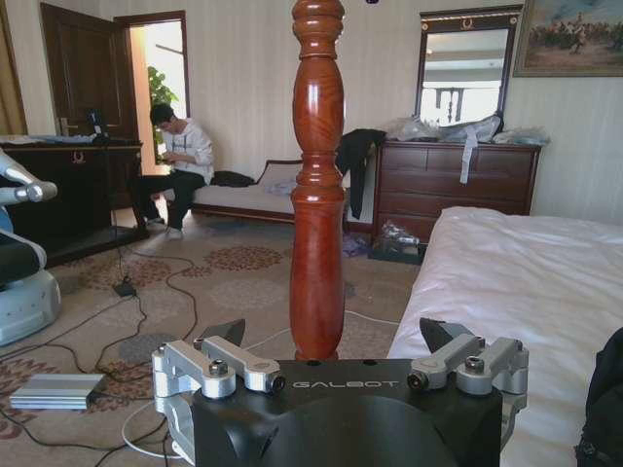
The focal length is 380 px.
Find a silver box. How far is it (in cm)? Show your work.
Pixel: (54, 389)
Edges: (15, 392), (92, 392)
Apparent size = 92 − 15 = 77 px
Real size ≈ 25.4 cm
Distance = focal length × real size ÷ apparent size = 380 × 25.4 ÷ 77 = 125.4 cm
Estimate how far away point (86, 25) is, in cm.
388.7
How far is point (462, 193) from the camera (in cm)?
293.7
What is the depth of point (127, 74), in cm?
430.5
